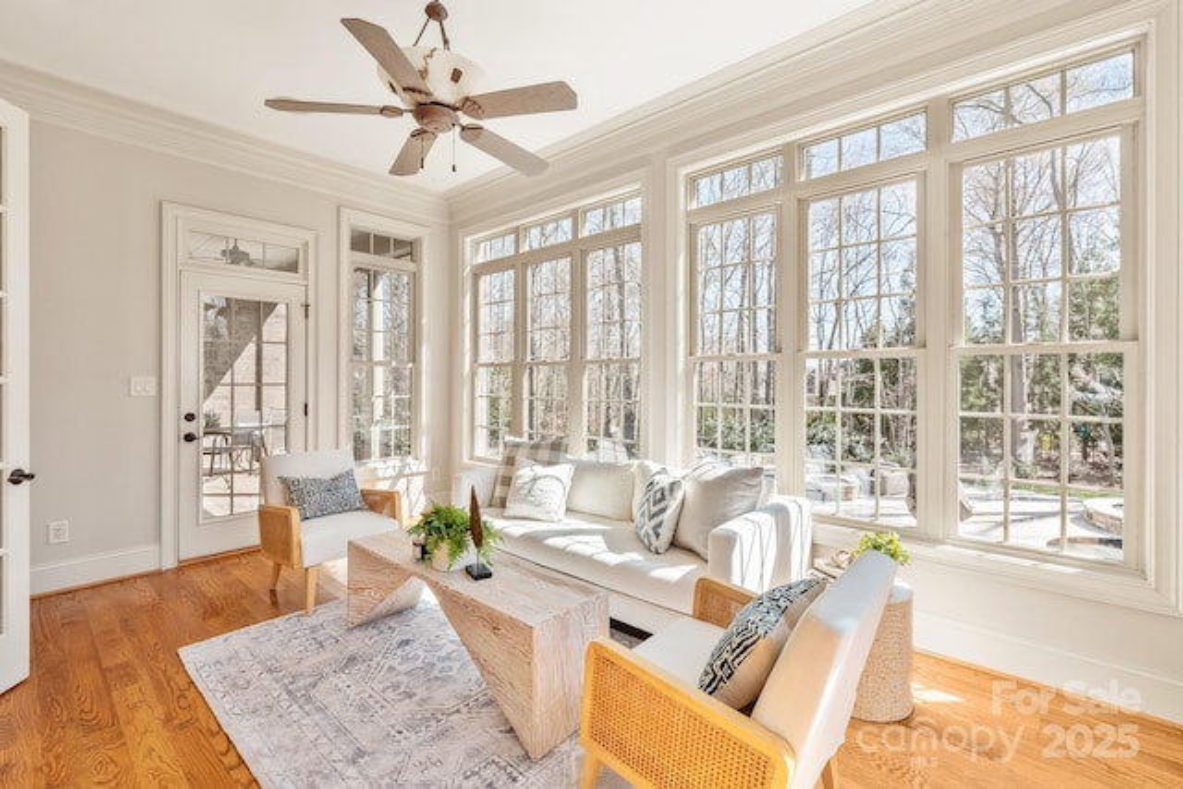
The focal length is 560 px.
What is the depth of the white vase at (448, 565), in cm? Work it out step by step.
Endpoints: (430, 556), (476, 560)
Real span ~ 19.6 cm
Span in pixels = sqrt((476 - 430)**2 + (560 - 556)**2) = 46 px
Distance from the camera = focal length * real span / span in pixels = 560 * 19.6 / 46 = 238.6 cm
